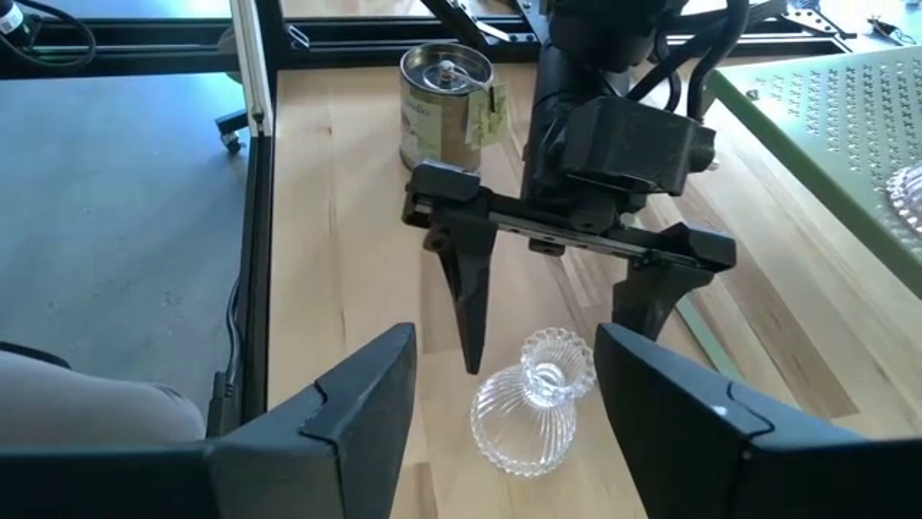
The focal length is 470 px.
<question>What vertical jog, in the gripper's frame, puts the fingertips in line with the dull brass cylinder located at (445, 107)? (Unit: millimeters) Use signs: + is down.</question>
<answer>-39</answer>
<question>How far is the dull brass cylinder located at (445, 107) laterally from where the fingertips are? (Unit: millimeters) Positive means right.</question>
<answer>-31</answer>
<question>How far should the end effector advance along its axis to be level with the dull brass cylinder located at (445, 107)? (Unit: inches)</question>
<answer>11.4</answer>
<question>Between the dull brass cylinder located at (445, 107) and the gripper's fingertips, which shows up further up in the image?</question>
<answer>the dull brass cylinder located at (445, 107)</answer>
